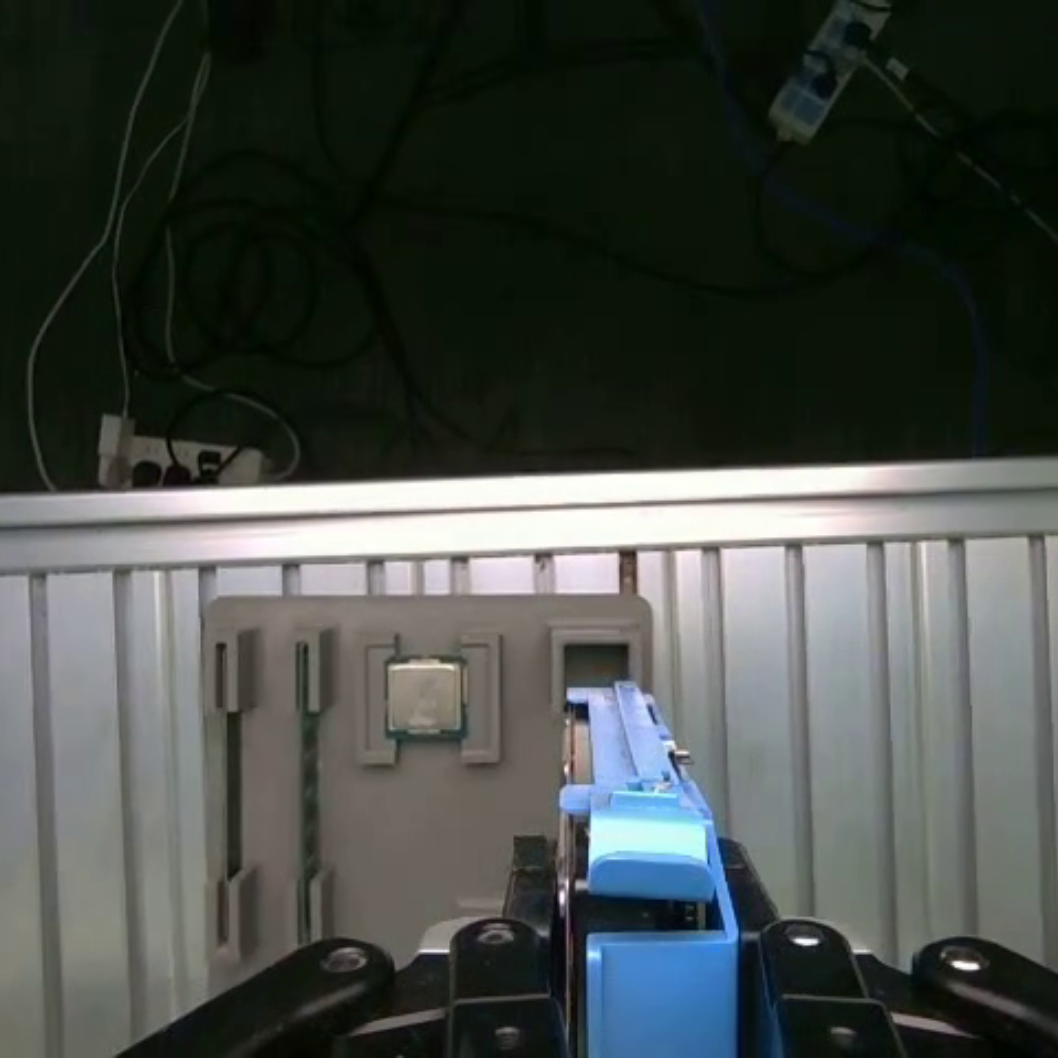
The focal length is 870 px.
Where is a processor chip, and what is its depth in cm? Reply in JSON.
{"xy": [424, 684], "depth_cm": 39.3}
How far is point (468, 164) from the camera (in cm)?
125.2
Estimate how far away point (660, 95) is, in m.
1.257
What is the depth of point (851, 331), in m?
1.271
